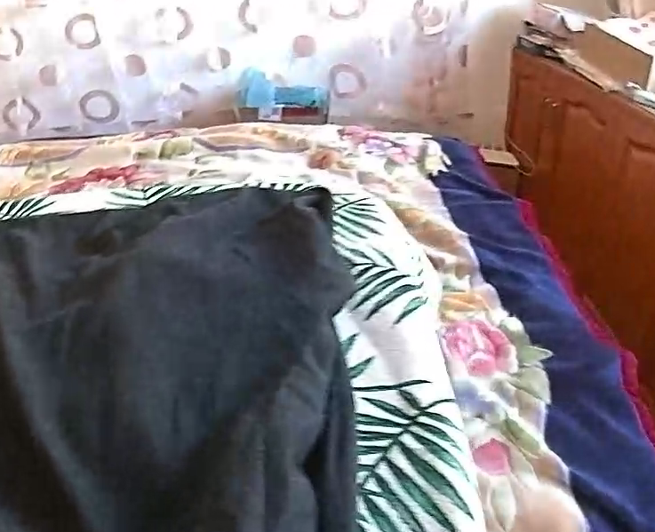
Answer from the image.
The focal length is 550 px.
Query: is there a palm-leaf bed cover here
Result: Yes.
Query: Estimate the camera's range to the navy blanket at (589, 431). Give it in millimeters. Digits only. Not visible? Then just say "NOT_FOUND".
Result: 574
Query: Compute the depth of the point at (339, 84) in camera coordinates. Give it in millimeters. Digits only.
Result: 2009
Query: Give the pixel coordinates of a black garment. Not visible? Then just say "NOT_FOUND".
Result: (74, 385)
